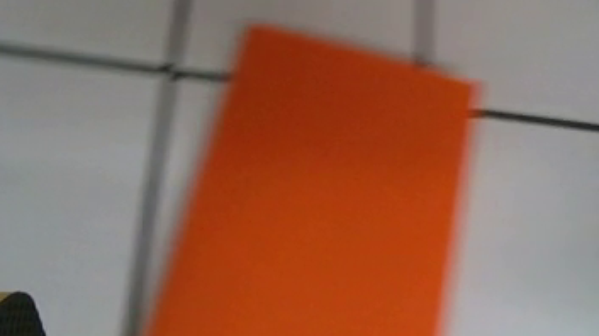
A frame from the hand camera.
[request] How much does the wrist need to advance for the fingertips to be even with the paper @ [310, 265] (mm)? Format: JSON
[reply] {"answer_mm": 117}
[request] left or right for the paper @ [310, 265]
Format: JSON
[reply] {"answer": "left"}
